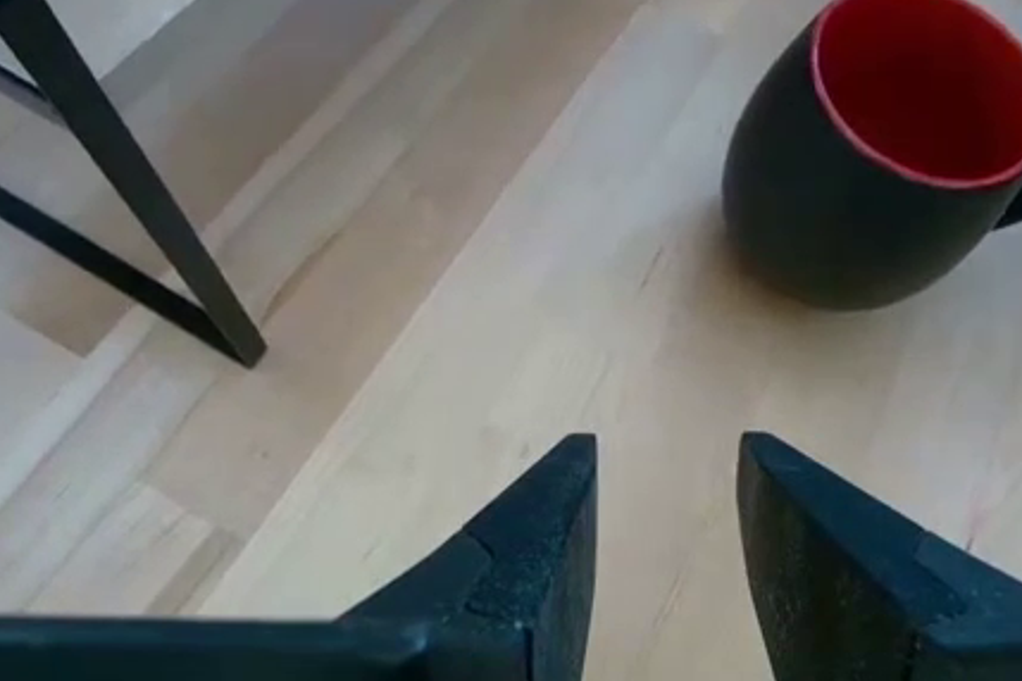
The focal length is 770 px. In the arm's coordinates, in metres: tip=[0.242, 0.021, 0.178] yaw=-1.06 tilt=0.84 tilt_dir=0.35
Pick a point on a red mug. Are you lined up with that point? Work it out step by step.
Red mug: pixel (908, 141)
Spot straight below the gripper: (532, 620)
Error right in the picture ≈ 0.141 m
Error up in the picture ≈ 0.178 m
Picture right, in the arm's axes = (cos(yaw), sin(yaw)) = (cos(-1.06), sin(-1.06)) = (0.489, -0.872)
Picture up, in the arm's axes = (-sin(yaw), cos(yaw)) = (0.872, 0.489)
Move = error right · picture right + error up · picture up = 0.141 · (0.489, -0.872) + 0.178 · (0.872, 0.489) = (0.224, -0.036) m
Goal = tip + move = (0.242, 0.021) + (0.224, -0.036) = (0.466, -0.015) m
Length of the move = √(0.224² + (-0.036)²) = 0.227 m
Lined up (within 0.02 m)? 0.227 ≥ 0.02, so no
